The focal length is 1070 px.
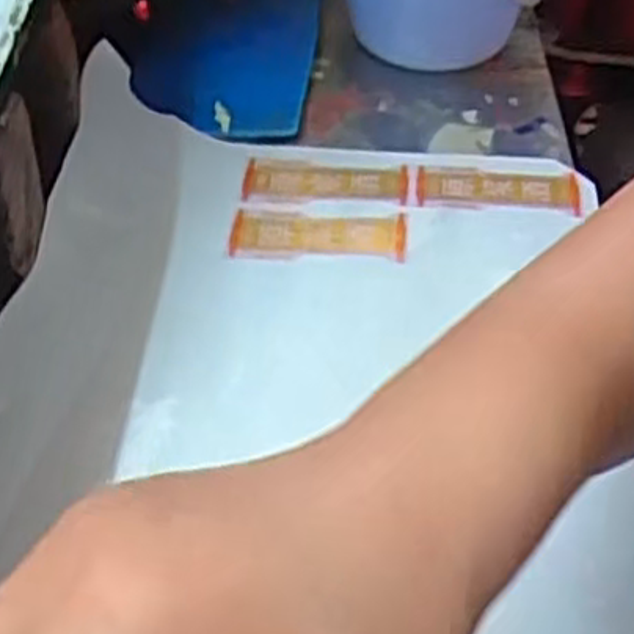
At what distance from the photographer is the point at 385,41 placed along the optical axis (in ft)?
2.17

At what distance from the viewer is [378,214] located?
57.4cm

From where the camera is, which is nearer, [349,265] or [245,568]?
[245,568]

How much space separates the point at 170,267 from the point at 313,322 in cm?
7.6

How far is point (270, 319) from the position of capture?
52.8 cm

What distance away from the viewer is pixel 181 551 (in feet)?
0.67

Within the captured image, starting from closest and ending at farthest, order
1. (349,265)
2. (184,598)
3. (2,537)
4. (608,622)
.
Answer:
(184,598) < (608,622) < (2,537) < (349,265)

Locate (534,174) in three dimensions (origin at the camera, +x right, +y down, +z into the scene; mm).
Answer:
(124, -81, 599)

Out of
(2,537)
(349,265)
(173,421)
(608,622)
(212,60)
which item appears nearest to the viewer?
(608,622)

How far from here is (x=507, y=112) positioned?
0.64m

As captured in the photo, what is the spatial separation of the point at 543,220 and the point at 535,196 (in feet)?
0.07

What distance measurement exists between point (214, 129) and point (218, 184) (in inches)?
2.10

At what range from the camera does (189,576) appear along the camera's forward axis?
19.8 centimetres

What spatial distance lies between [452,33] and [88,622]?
52.4cm

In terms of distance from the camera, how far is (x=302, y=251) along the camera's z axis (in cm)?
55.5

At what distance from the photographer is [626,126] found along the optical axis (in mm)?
1302

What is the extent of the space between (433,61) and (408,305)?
20.9cm

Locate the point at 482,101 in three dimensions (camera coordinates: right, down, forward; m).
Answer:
(0.101, -0.132, 0.646)

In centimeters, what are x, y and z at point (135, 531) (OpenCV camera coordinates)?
(-3.4, 4.1, 20.8)

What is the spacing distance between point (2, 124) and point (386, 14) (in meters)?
0.28

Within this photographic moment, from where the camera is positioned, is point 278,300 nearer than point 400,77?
Yes

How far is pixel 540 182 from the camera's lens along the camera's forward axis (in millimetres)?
595

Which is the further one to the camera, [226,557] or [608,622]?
[608,622]
